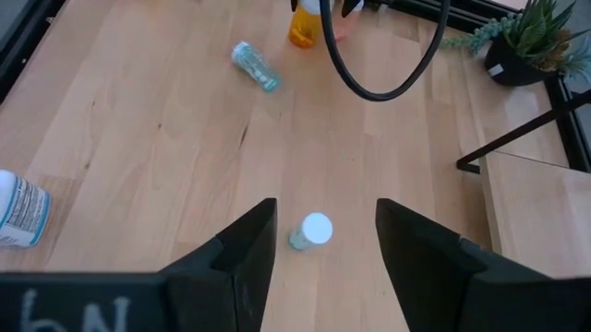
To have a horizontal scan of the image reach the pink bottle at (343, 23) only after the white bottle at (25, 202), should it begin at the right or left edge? left
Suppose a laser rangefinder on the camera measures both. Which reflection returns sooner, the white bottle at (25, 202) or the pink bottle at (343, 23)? the white bottle
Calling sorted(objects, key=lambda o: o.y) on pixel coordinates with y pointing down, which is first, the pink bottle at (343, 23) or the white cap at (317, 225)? the pink bottle
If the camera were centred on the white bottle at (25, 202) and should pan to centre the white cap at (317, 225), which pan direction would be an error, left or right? left
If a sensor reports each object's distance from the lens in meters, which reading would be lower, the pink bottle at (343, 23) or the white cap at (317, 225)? the white cap
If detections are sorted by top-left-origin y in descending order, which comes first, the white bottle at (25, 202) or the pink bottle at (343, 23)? the white bottle
